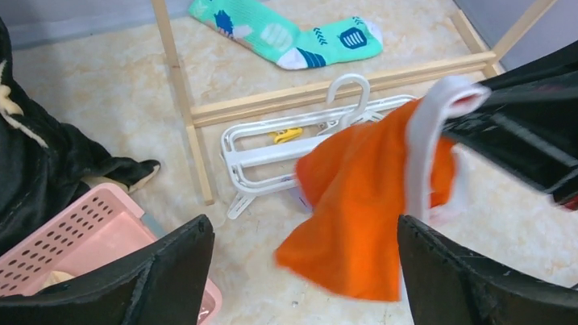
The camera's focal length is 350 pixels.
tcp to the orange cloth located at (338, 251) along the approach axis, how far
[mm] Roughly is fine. About 36 millimeters along the axis.
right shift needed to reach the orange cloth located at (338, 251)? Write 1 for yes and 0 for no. 1
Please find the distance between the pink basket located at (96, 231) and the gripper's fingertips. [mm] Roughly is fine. Around 425 millimeters to the pink basket located at (96, 231).
